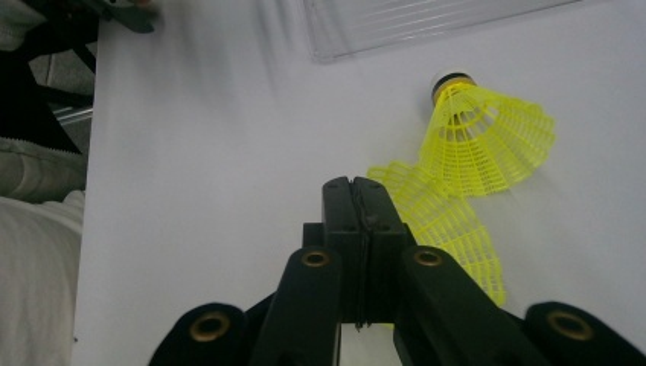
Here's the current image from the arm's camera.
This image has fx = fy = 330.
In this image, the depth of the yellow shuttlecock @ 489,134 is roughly 0.194 metres.
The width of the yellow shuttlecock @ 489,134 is 0.062 metres.
